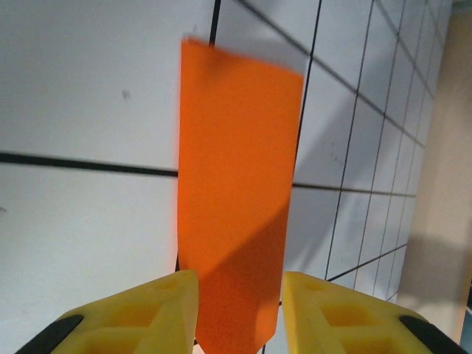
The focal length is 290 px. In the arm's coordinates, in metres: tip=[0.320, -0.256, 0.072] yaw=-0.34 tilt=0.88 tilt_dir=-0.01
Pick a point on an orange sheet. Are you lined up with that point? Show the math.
Orange sheet: pixel (240, 101)
Spot straight below the gripper: (134, 234)
Gap right in the picture ≈ 0.069 m
Gap up in the picture ≈ 0.063 m
Picture right, in the arm's axes = (cos(yaw), sin(yaw)) = (cos(-0.34), sin(-0.34)) = (0.943, -0.333)
Picture up, in the arm's axes = (-sin(yaw), cos(yaw)) = (0.333, 0.943)
Move = gap right · picture right + gap up · picture up = 0.069 · (0.943, -0.333) + 0.063 · (0.333, 0.943) = (0.086, 0.036) m
Goal = tip + move = (0.320, -0.256) + (0.086, 0.036) = (0.406, -0.220) m
Distance to move = √(0.086² + 0.036²) = 0.093 m
Lined up (within 0.02 m)? 0.093 ≥ 0.02, so no
